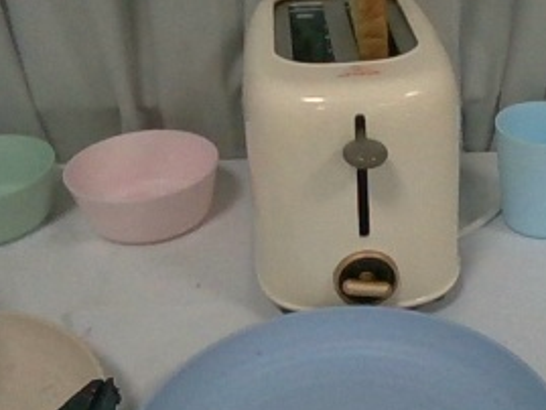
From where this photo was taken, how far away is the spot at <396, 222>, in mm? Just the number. 482
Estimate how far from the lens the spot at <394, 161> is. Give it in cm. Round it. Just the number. 46
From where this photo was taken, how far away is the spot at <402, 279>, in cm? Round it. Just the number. 50
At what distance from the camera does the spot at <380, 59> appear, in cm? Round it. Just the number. 47
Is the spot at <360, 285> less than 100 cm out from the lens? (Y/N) Y.
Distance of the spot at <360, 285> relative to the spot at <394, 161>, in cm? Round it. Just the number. 8
